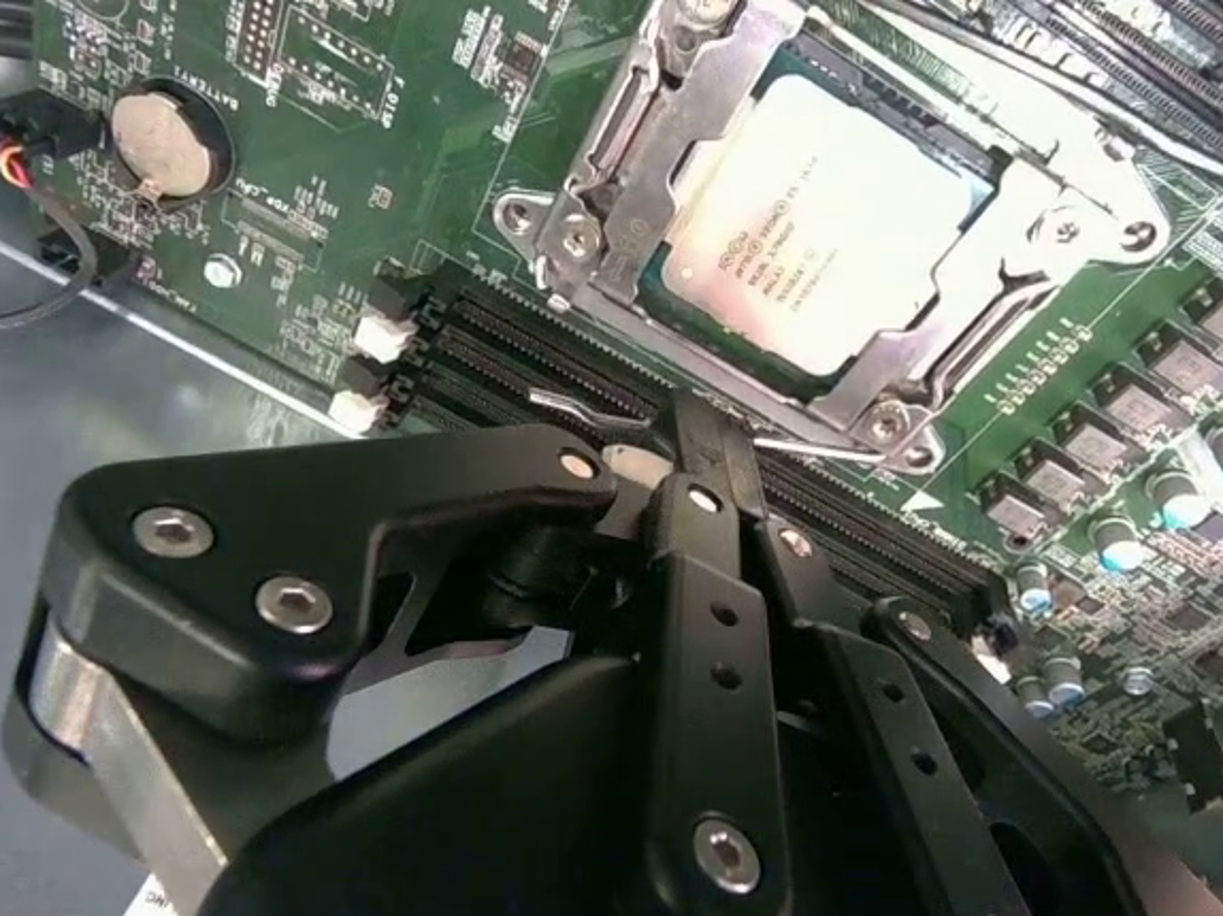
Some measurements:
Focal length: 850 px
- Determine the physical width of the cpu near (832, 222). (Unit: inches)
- 1.8 in.
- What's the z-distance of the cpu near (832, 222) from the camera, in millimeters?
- 143 mm.
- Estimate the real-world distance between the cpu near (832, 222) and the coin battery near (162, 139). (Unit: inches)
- 5.0 in.
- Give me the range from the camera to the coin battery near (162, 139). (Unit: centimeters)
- 16.0 cm.
